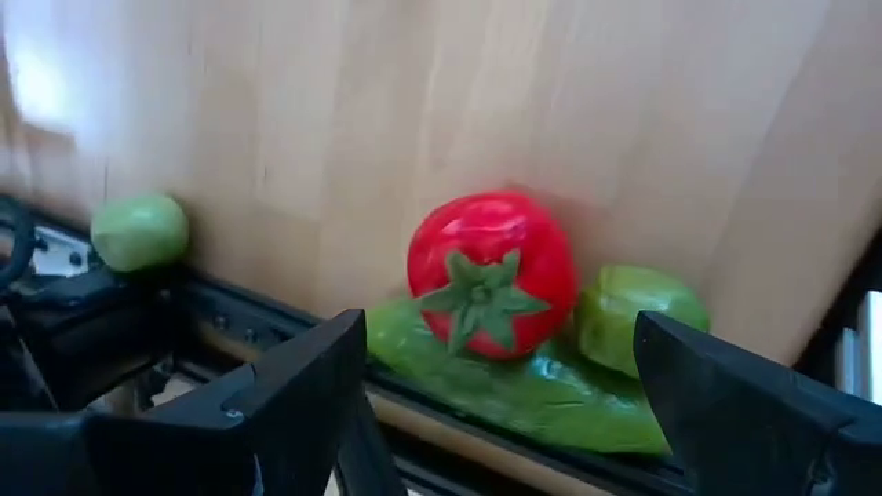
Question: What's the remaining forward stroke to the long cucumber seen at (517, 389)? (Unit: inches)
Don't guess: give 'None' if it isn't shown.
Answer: 2.6 inches.

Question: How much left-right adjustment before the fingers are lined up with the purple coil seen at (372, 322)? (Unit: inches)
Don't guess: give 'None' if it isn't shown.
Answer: None

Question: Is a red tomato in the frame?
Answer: Yes.

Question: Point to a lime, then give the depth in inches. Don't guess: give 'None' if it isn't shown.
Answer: (615, 306), 6.9 inches

